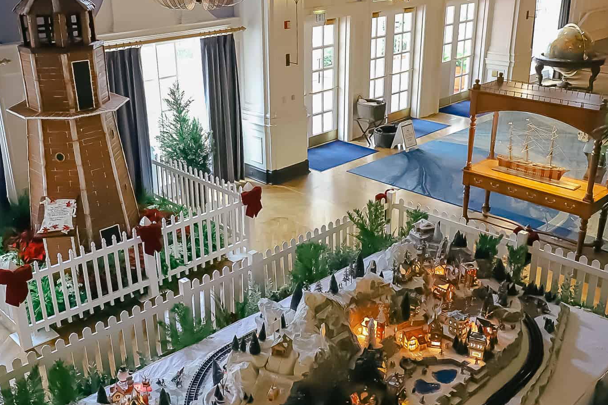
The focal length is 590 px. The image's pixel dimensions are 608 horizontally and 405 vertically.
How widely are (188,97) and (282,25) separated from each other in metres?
1.68

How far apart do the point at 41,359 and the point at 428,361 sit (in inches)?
102

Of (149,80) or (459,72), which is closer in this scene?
(149,80)

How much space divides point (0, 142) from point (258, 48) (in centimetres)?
373

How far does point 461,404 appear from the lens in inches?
147

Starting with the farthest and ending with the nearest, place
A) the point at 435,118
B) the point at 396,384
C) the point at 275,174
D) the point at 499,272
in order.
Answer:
the point at 435,118, the point at 275,174, the point at 499,272, the point at 396,384

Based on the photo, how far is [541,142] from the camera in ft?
34.6

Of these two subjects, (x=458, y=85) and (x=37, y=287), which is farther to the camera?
(x=458, y=85)

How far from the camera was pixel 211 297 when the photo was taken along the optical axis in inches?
201

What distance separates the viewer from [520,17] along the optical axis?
12.7 m

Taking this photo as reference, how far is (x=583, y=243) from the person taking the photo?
7.07 meters

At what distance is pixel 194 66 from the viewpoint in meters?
8.28

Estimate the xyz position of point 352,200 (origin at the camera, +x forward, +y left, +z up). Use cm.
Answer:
(842, -68, 3)

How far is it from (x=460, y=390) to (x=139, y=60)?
5.41 m

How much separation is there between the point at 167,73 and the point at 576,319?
5.79 meters

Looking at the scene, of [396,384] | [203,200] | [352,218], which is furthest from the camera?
[203,200]

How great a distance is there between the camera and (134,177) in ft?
24.8

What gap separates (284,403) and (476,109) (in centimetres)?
513

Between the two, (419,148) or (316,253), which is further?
(419,148)

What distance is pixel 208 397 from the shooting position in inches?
132

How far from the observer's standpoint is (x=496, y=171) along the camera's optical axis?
24.7 ft

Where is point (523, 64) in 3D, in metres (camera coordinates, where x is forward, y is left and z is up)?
(13.27, -4.79, 3.03)

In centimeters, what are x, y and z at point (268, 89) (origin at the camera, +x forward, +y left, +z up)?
(859, 52, 164)
